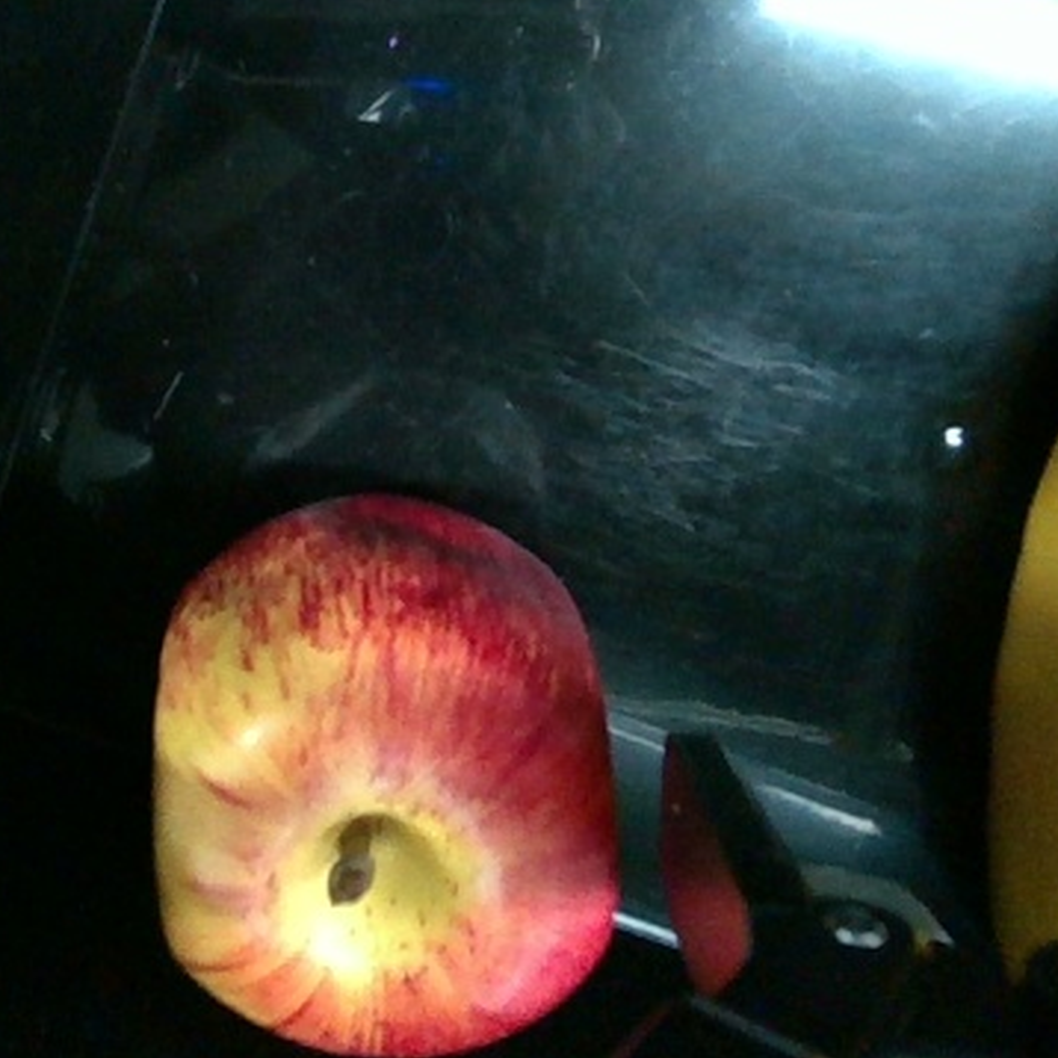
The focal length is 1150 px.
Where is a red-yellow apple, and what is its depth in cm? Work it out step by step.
Position in the image: (382, 760)
Endpoints: (153, 785), (611, 770)
Size in pixels = sqrt((611 - 153)^2 + (785 - 770)^2) = 458 px
True size ≈ 5.8 cm
Depth = focal length * true size / size in pixels = 1150 * 5.8 / 458 = 14.6 cm
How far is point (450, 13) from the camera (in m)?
0.175
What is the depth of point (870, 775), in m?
0.208
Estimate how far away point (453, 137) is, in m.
0.180
